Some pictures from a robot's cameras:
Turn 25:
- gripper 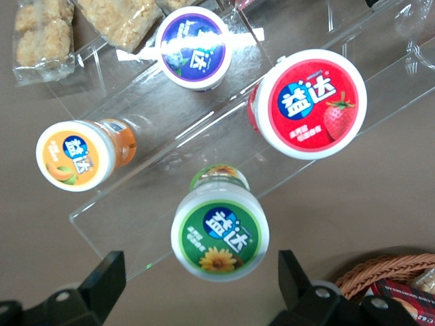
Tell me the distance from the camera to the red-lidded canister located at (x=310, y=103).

0.128 m.

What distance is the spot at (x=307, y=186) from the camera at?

It's 0.377 m away.

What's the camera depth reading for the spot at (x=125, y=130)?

It's 0.262 m away.

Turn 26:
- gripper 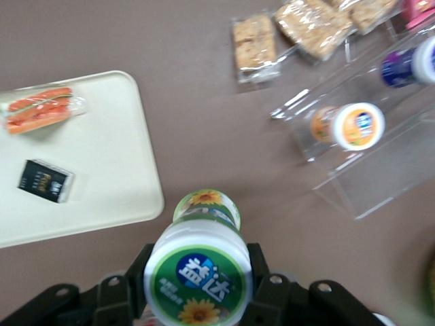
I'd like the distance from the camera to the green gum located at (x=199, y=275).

It's 0.121 m away.

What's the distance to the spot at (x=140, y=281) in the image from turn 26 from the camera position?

Its depth is about 0.118 m.

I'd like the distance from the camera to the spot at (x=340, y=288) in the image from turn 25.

About 0.358 m.

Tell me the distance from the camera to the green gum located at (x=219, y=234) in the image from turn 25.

The camera is 0.142 m from the green gum located at (x=219, y=234) in the image from turn 25.

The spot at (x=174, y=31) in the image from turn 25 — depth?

That's 0.179 m.

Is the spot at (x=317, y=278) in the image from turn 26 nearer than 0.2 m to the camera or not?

No

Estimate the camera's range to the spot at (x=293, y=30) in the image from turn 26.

Approximately 0.414 m.

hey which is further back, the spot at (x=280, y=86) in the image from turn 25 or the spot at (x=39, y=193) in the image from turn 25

The spot at (x=39, y=193) in the image from turn 25 is the farther one.

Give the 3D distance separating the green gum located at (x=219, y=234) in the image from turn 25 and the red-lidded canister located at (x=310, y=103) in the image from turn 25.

I'd say 0.083 m.

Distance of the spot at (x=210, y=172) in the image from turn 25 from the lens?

It's roughly 0.201 m from the lens.

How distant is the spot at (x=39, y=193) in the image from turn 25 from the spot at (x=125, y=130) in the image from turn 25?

Just about 0.221 m.

